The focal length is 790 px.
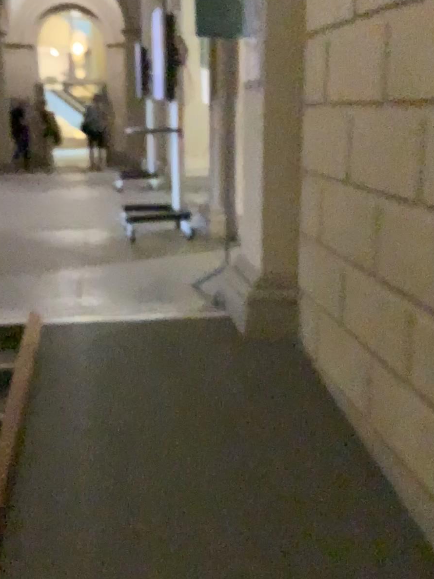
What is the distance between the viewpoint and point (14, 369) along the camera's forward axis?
3.38m

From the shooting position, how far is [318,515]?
95.3 inches

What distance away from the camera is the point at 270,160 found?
3.77 m

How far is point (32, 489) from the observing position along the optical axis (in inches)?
99.5

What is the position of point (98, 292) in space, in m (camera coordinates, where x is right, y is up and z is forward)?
(-0.69, -0.02, 4.55)

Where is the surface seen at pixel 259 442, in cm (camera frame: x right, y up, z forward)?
(15, -56, 287)

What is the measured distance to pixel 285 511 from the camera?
2441 millimetres

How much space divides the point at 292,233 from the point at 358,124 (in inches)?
42.0

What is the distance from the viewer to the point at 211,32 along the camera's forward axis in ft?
13.8

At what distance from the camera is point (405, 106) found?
7.75ft

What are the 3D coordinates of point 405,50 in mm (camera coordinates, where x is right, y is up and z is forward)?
(547, 692, 2341)

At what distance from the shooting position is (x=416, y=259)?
232 centimetres

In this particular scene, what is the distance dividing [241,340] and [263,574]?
5.64 feet

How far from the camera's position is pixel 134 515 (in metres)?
2.40

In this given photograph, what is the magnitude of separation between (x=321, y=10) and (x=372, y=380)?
1512 mm

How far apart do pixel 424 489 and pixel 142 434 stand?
3.49 feet
